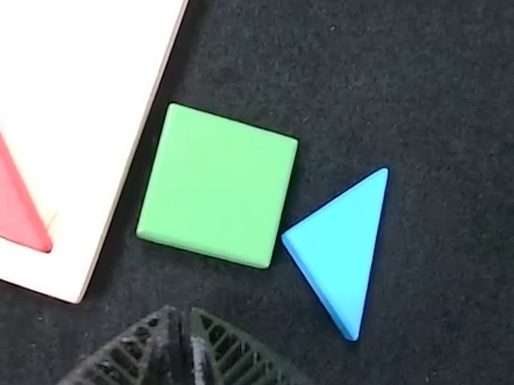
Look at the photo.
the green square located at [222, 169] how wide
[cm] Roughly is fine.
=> 4 cm
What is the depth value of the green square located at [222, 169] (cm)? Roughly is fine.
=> 14 cm
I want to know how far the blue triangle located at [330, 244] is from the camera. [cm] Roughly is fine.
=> 15 cm
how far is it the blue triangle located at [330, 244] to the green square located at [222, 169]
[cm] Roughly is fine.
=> 4 cm
